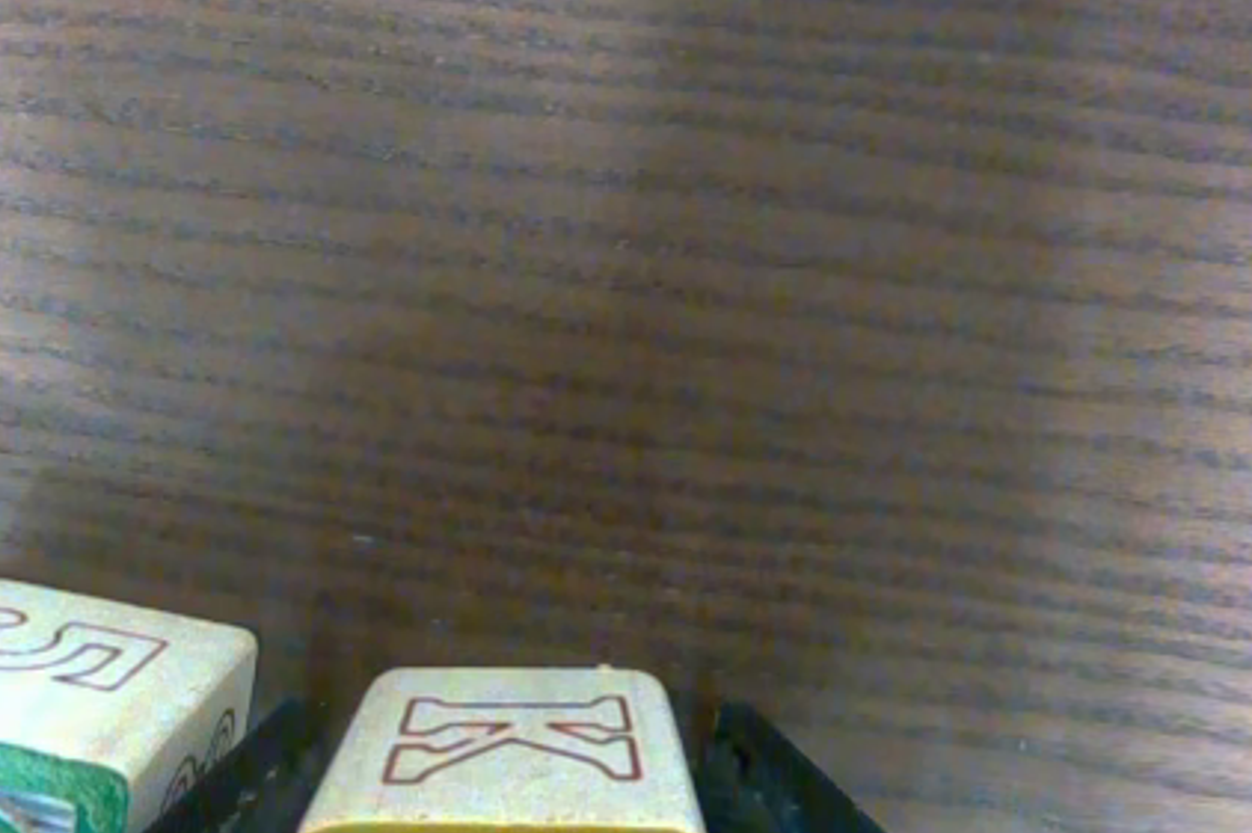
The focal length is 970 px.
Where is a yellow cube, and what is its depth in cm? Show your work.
Location: (505, 831)
Edge pixels: (310, 809), (698, 809)
Size in pixels = 698 − 310 = 388 px
Real size ≈ 2.9 cm
Distance = focal length × real size ÷ size in pixels = 970 × 2.9 ÷ 388 = 7.2 cm
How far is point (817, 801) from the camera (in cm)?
7.4
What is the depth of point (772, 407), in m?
0.093
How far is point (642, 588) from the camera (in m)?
0.096
